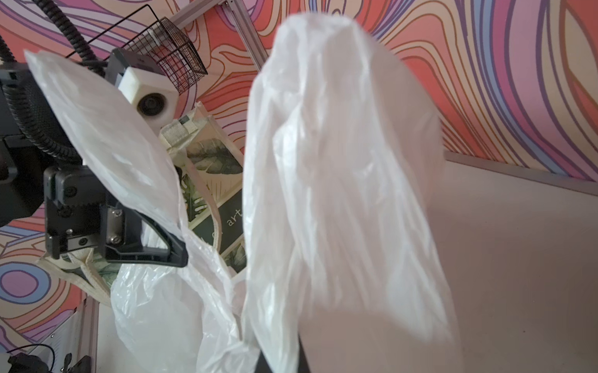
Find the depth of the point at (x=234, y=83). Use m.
0.74 meters
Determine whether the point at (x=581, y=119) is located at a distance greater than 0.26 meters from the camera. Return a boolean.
True
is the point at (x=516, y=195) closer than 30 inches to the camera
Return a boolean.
True
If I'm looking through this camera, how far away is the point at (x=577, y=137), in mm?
348 millimeters
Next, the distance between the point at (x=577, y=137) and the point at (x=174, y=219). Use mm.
472 millimeters
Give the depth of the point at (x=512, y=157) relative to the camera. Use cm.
42 centimeters
